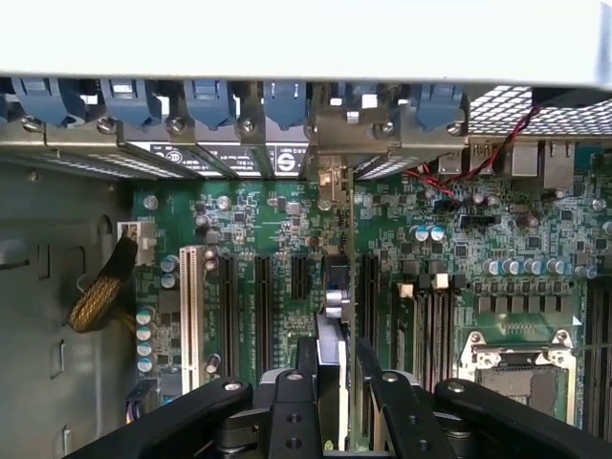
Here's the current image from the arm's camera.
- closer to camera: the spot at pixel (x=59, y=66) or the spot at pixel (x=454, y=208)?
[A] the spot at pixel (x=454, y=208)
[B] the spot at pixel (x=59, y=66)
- B
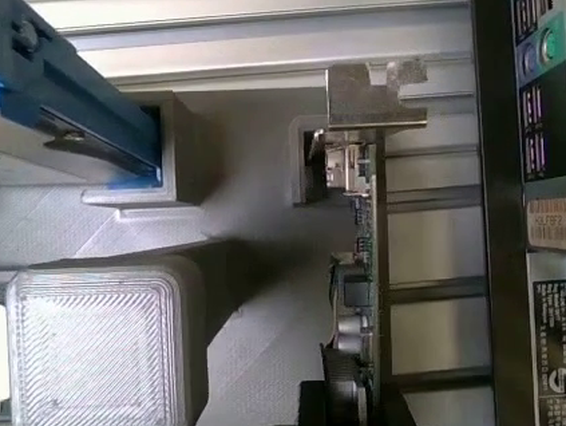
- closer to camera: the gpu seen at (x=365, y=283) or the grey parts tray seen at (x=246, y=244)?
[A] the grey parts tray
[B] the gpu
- B
